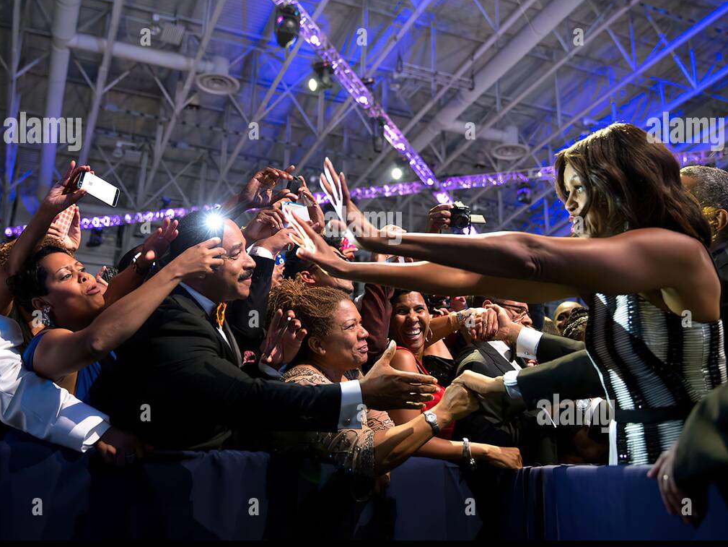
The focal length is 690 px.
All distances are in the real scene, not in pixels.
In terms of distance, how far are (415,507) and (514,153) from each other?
9.88 metres

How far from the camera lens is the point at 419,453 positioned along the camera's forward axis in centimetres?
226

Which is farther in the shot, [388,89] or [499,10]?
[388,89]

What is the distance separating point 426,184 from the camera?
1088cm

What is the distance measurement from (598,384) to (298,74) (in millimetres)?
9169

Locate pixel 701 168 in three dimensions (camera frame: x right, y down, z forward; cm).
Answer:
(117, -36, 238)

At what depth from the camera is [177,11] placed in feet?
29.3

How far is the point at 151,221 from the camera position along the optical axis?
11.6m

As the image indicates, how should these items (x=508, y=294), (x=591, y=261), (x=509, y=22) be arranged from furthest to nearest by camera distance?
(x=509, y=22) > (x=508, y=294) > (x=591, y=261)

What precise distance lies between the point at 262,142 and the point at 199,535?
35.1 feet

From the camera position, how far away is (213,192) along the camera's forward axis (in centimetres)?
1334

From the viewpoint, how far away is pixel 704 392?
151cm

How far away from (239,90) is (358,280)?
9172 millimetres

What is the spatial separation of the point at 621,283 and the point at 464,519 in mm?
1199

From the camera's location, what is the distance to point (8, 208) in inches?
442

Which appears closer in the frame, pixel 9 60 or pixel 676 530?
pixel 676 530

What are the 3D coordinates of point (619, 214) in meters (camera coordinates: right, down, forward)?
(0.58, -0.13, 1.56)

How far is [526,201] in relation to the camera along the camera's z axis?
40.0 feet

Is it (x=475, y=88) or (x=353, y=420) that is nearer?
(x=353, y=420)

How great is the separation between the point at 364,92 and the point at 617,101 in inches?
181

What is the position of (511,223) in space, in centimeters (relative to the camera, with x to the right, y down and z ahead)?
(316, -107, 1472)

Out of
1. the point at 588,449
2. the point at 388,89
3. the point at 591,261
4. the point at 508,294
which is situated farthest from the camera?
the point at 388,89

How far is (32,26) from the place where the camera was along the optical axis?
9.15 m
